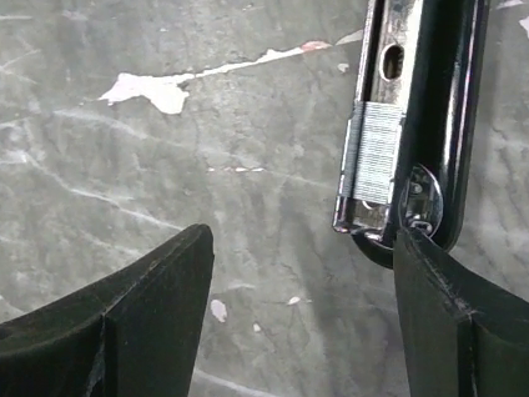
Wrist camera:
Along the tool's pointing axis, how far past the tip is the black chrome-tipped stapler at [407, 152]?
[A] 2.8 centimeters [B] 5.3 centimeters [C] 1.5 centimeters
A
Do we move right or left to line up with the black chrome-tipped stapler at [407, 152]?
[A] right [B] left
A
